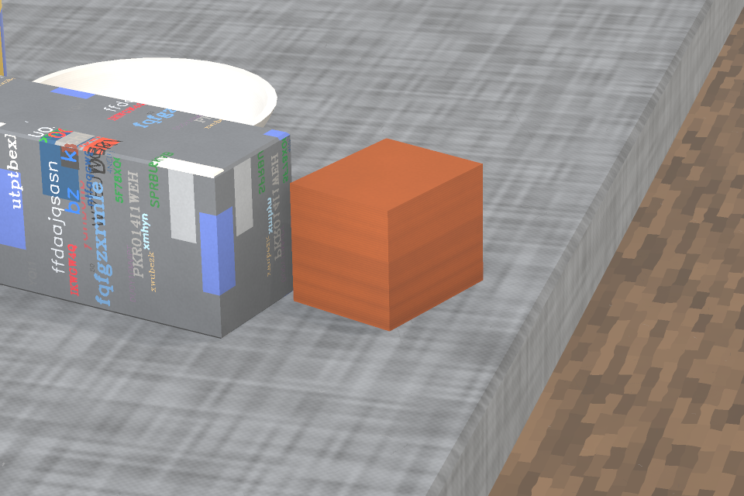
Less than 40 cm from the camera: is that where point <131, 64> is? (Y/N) N
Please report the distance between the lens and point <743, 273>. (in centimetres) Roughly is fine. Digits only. 308
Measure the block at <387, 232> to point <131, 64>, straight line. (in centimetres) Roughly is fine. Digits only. 19
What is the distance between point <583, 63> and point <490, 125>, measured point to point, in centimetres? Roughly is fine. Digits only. 7
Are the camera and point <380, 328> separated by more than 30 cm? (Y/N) Y
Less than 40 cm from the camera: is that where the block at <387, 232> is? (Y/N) N
